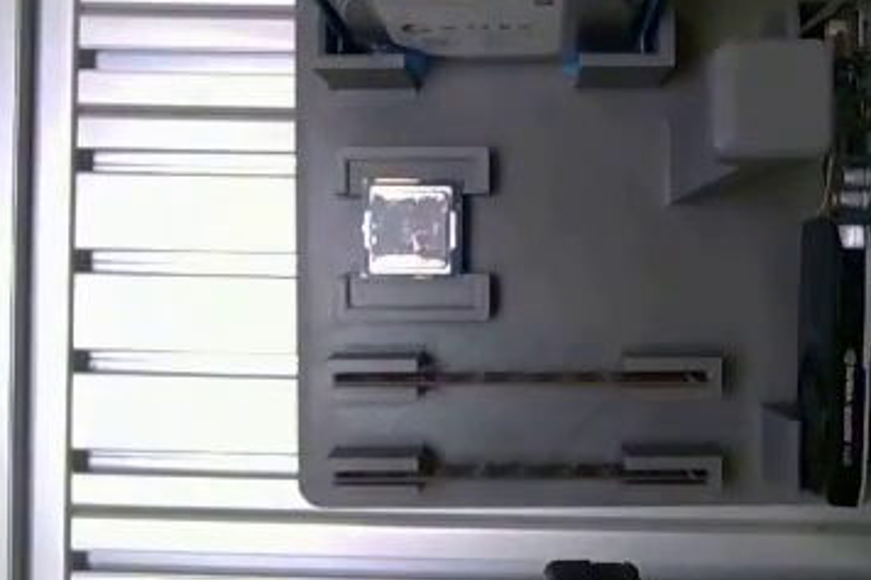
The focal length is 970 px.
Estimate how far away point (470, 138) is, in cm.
36.6
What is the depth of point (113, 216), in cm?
37.5
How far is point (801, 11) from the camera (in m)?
0.334
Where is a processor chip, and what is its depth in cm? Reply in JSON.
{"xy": [412, 216], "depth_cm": 35.6}
